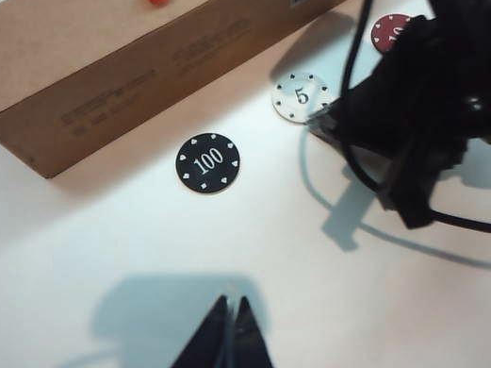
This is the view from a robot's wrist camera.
How far ahead of the fingertips is the rectangular box at column 73, row 60, measured along the gripper's pointing direction in cm? Answer in JSON. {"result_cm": 13.6}
How far should the end effector advance along its axis to be level with the red chip at column 389, row 25 in cm? Answer in JSON. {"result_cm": 24.2}
How deep is the white chip at column 299, row 94 relative to the fingertips, in the gripper's pointing direction in cm? Answer in JSON. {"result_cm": 19.6}
how far from the black chip at column 209, row 156 are the gripper tips right now
Measure in cm. Answer in JSON. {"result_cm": 16.9}
wrist cam: the red chip at column 389, row 25 above or below the jaws' center line, how far
Measure in cm. Answer in JSON. Use signs: + is down. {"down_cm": -0.4}
Is the white chip at column 299, row 94 to the gripper's left or to its right? Answer in JSON. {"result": "right"}
left/right + up/down from the gripper axis to the rectangular box at column 73, row 60
Measure in cm. Answer in JSON. Positive means left and down. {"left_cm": 8.9, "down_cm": -1.3}
Can you see if the red chip at column 389, row 25 is left of the fingertips? Answer in JSON. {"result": false}
